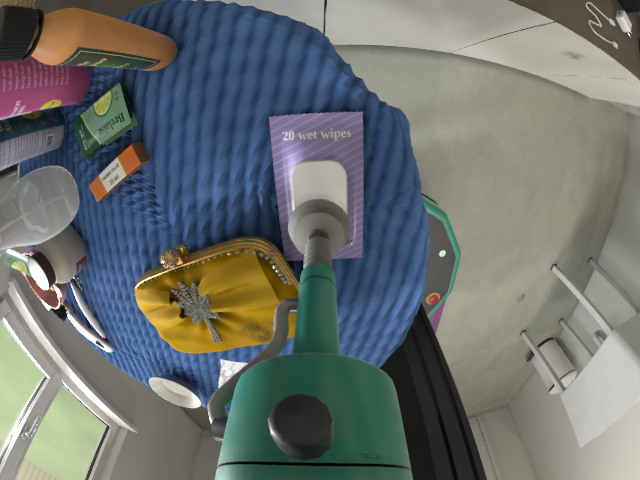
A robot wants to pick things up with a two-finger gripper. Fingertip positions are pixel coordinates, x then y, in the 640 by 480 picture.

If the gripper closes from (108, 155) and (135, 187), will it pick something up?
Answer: Yes

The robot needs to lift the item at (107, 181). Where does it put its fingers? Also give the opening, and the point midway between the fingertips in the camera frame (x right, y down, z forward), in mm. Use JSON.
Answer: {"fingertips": [[112, 153], [130, 188]], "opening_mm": 45, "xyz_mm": [-209, -72, 214]}

